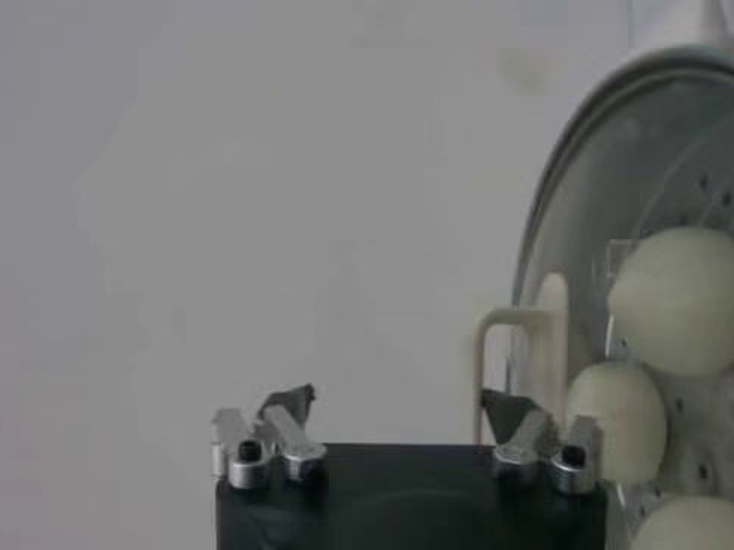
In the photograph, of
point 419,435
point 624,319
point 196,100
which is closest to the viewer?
point 624,319

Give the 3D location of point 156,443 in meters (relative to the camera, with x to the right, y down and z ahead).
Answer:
(-0.240, 0.192, 0.563)

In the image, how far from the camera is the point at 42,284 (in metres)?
0.58

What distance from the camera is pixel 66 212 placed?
0.59 meters

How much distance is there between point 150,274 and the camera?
578 mm

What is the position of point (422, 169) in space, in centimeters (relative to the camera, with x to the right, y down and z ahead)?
(6.5, -12.3, 57.6)

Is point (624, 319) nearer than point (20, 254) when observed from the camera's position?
Yes

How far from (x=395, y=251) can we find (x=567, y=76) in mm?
296

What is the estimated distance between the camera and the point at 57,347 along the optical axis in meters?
0.57

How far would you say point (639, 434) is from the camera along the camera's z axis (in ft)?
0.91

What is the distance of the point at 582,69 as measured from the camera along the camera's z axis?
0.58m

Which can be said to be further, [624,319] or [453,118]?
[453,118]

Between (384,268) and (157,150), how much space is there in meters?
0.31

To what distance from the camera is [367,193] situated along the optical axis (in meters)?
0.58

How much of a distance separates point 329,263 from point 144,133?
0.895ft

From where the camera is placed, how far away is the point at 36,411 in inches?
22.27

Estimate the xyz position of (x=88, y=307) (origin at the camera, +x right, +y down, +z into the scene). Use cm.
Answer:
(-32.3, 3.7, 57.7)

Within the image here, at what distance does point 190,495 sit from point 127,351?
7.00 inches

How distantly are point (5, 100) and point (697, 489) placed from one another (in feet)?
2.54

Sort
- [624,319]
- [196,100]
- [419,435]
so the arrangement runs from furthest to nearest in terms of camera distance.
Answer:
[196,100] → [419,435] → [624,319]

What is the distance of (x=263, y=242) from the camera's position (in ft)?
1.89
